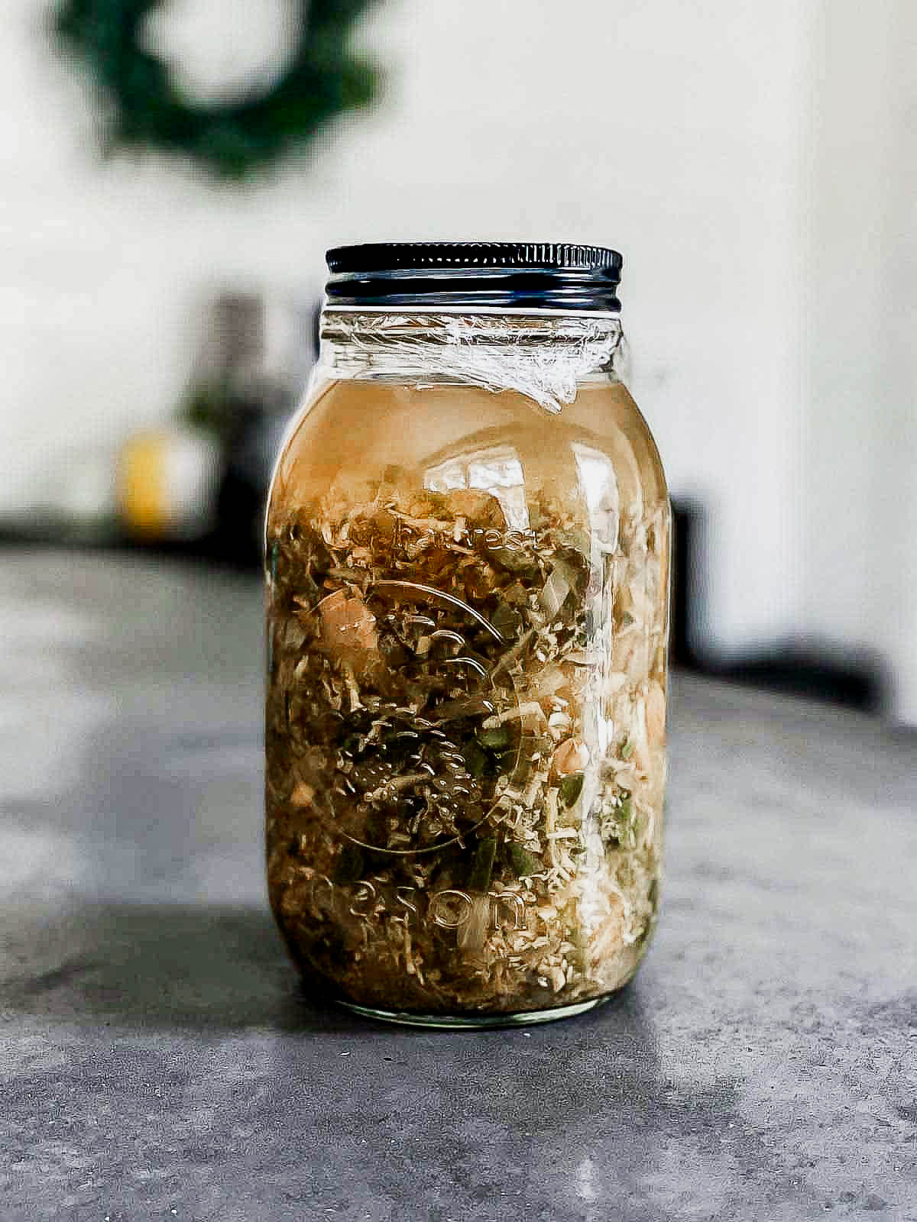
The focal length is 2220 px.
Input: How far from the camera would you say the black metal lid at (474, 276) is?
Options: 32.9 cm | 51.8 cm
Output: 51.8 cm
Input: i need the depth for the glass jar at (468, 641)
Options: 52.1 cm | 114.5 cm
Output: 52.1 cm
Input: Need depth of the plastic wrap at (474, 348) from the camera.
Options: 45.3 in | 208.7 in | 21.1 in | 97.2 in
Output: 21.1 in
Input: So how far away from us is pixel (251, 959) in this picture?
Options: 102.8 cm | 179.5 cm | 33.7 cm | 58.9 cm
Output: 58.9 cm
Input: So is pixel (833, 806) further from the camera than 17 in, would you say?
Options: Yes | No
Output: Yes
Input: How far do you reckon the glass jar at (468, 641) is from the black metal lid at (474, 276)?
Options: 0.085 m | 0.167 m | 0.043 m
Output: 0.085 m
